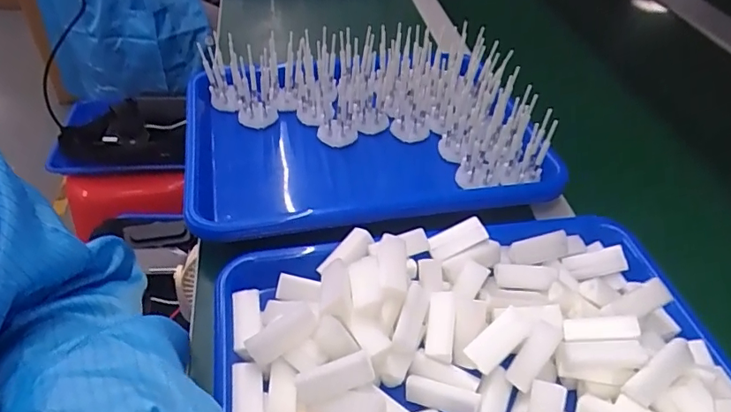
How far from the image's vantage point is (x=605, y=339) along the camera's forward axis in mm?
323

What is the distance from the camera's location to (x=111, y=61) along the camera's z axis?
107.9 centimetres

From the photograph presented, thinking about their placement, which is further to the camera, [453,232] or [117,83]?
[117,83]

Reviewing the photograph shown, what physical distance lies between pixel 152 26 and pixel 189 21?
0.244 ft

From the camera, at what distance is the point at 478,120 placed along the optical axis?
19.66 inches

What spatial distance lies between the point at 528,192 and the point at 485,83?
149mm

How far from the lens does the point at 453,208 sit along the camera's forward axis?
1.392ft

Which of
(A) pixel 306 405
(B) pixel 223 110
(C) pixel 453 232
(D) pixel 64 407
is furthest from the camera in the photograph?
(B) pixel 223 110

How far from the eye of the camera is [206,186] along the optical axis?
1.428ft

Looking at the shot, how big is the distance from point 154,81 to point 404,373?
3.199ft

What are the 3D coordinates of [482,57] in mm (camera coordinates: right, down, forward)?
(115, -146, 507)

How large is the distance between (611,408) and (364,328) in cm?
15.3

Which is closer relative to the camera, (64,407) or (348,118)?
(64,407)

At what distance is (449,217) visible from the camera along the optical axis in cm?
40.4

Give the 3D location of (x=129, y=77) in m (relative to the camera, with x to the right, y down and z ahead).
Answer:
(-0.497, -0.271, 1.086)

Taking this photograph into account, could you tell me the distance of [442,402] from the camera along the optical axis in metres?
0.32

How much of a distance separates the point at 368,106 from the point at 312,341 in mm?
267

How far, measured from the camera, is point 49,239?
0.945 feet

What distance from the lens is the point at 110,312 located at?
1.011ft

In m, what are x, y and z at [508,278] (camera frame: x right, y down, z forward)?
(0.106, 0.054, 0.380)

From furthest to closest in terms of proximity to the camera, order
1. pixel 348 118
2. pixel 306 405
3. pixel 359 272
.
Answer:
1. pixel 348 118
2. pixel 359 272
3. pixel 306 405

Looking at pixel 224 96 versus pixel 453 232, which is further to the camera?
pixel 224 96

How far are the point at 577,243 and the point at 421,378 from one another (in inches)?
7.25
